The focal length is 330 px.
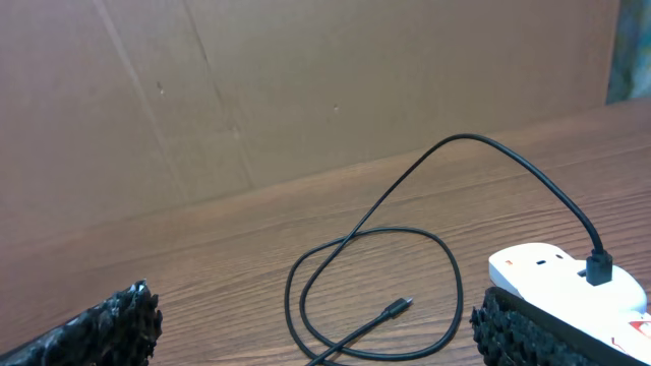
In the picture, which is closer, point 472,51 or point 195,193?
point 472,51

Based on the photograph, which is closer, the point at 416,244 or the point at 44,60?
the point at 416,244

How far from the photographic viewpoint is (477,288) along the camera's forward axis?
0.31m

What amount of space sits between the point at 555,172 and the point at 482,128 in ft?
0.63

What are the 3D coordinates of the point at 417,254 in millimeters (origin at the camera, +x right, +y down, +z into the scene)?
(106, 82, 369)

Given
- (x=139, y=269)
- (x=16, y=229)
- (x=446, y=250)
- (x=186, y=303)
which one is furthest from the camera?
(x=16, y=229)

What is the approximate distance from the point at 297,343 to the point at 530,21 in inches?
23.38

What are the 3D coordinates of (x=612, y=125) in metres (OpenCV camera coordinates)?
(0.447, -0.086, 0.504)

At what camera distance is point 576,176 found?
419mm

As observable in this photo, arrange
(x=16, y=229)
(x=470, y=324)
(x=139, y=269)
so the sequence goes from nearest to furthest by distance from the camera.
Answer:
(x=470, y=324) < (x=139, y=269) < (x=16, y=229)

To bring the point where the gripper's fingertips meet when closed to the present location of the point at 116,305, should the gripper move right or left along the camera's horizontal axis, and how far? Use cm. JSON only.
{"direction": "left", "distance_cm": 4.8}

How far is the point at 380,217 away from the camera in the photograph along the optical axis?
0.45 metres

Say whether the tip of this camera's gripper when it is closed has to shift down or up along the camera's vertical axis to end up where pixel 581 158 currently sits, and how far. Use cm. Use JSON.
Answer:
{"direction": "up", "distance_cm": 6.7}

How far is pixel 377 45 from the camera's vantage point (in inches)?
21.67

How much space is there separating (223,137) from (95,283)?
311 millimetres

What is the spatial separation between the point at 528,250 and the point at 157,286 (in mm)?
449

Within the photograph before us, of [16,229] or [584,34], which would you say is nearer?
[584,34]

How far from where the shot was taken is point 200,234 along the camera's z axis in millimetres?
550

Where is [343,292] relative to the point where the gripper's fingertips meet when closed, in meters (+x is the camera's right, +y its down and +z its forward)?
(0.022, 0.083, 0.254)

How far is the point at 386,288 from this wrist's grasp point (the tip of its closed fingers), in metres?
0.26

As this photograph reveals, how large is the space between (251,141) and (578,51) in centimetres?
58.7

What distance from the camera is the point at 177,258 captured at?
0.50 metres

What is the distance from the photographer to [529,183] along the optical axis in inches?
17.00

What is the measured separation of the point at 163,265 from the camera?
494 mm

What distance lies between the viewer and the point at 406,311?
307mm

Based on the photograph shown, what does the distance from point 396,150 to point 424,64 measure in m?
0.16

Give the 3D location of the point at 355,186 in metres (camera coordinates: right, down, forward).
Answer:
(0.054, 0.009, 0.551)
